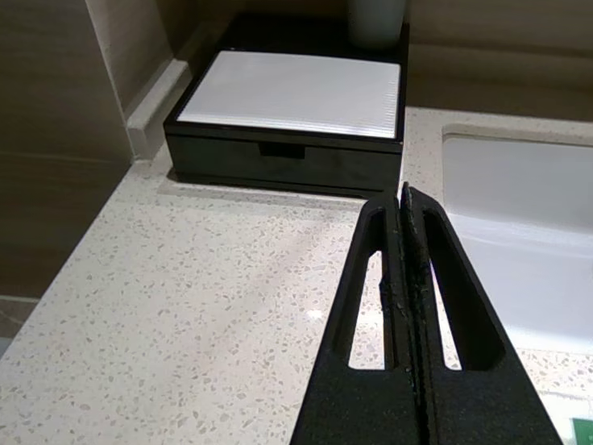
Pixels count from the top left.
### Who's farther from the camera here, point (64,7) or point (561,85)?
point (561,85)

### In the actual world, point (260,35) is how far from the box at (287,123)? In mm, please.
193

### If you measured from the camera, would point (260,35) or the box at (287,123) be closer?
box at (287,123)

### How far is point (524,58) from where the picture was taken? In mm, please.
627

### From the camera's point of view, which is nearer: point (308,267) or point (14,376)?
point (14,376)

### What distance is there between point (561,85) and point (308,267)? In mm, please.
434

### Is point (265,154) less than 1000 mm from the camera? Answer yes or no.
yes

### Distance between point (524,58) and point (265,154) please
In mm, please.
375

